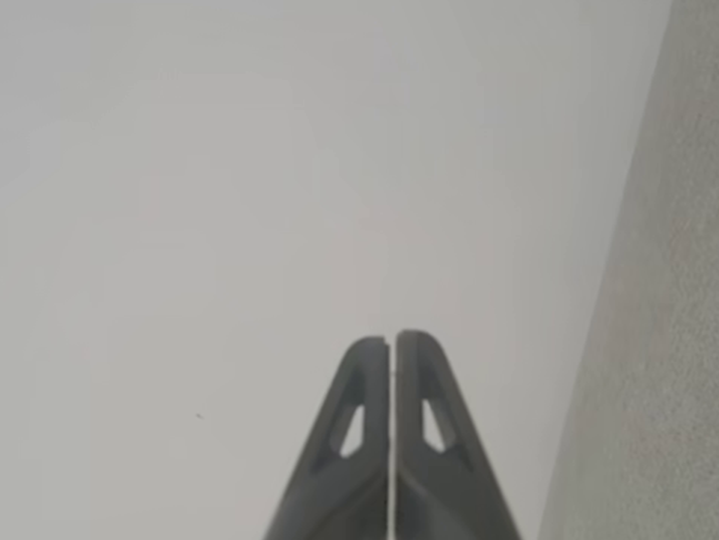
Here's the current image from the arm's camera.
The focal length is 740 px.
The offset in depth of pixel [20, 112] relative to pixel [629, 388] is 12.0 centimeters.
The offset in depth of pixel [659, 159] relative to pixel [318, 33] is -14.0 centimeters.
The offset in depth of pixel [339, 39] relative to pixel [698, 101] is 18.6 centimeters.
